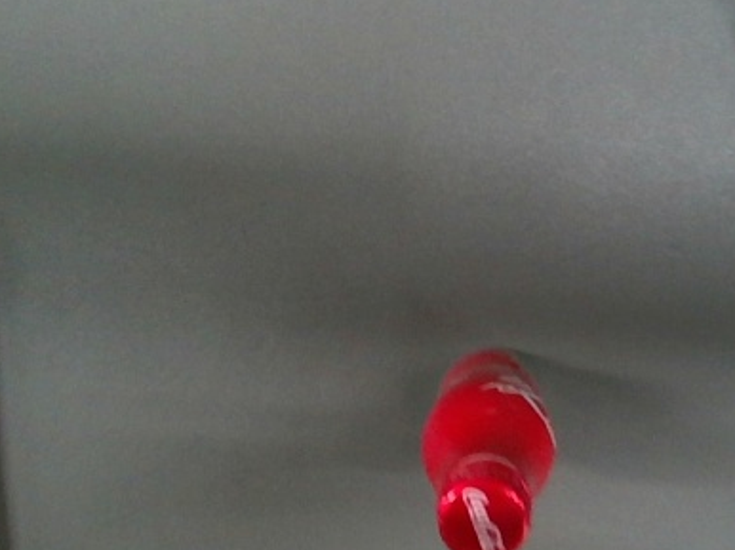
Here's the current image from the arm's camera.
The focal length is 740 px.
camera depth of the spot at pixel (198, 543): 41.0cm
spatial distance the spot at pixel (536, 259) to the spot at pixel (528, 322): 3.3cm
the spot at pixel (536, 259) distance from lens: 37.3cm
